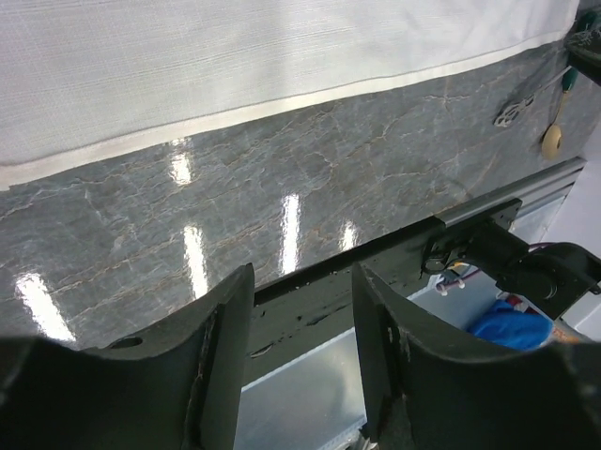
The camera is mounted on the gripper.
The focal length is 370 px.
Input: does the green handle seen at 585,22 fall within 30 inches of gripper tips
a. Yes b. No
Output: a.
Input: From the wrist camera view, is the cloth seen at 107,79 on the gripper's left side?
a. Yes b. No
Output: a.
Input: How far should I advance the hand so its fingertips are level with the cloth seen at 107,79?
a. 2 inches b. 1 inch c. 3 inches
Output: c.
